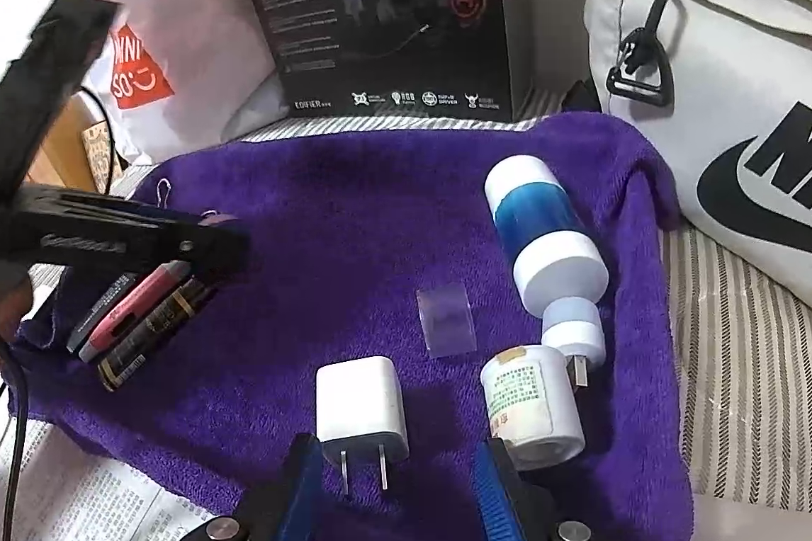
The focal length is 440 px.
Query: A pointer held at the small white pill bottle at (x=528, y=408) should indicate the black-and-gold battery at (x=156, y=329). Which way in the image does it aim horizontally, left or right?
A) right
B) left
Result: B) left
Query: To make space for a caption beside the small white USB plug at (x=574, y=337), away from the black-and-gold battery at (x=156, y=329), should the image be padded on the right or left edge?
A) left
B) right
Result: B) right
Query: Should the photographer's focus distance for the small white pill bottle at (x=528, y=408) be set nearer or farther compared with that for the black-and-gold battery at (x=156, y=329)?
A) farther
B) nearer
Result: B) nearer
Query: To close the gap between the white charger plug at (x=361, y=411) and the small white USB plug at (x=574, y=337) by moving only the white charger plug at (x=361, y=411), which way should the arm slide it in the image, left or right?
A) left
B) right
Result: B) right
Query: Which direction, right or left as seen in the image, should the white charger plug at (x=361, y=411) be nudged to get it farther from the blue-and-white bottle at (x=545, y=229)?
A) left
B) right
Result: A) left
